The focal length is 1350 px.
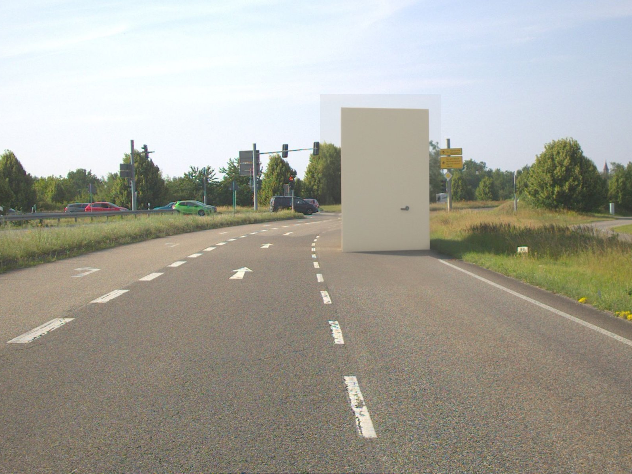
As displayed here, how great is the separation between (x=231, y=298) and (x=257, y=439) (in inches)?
494

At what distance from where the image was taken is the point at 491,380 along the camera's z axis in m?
11.6

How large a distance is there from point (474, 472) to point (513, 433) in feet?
4.50

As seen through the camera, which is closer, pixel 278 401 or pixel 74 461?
pixel 74 461

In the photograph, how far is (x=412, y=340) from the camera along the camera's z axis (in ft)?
49.4

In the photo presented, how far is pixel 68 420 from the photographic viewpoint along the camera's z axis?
937 centimetres

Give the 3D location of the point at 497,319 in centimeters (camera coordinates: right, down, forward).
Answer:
(240, 108, 1801)

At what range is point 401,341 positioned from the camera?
14.8 m

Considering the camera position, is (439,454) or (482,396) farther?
(482,396)

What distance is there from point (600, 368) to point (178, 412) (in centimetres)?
478

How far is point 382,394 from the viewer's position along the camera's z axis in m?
10.8

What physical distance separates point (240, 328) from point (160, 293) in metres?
6.17

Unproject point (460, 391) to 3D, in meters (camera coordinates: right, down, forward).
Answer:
(1.18, 1.25, 11.06)

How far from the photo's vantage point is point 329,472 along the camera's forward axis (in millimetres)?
7605

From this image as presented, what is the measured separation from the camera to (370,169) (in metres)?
38.4

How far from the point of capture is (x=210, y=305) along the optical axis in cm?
1967

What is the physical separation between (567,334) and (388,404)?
641 centimetres

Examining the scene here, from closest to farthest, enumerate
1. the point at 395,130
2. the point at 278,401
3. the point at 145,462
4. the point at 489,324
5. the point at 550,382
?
the point at 145,462 → the point at 278,401 → the point at 550,382 → the point at 489,324 → the point at 395,130

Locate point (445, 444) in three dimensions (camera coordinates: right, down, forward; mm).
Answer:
(823, 1308, 8617)

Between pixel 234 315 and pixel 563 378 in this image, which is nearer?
pixel 563 378

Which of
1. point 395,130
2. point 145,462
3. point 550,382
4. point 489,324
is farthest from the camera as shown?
point 395,130

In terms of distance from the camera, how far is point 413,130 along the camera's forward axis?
38382mm

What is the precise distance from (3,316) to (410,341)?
5789 millimetres
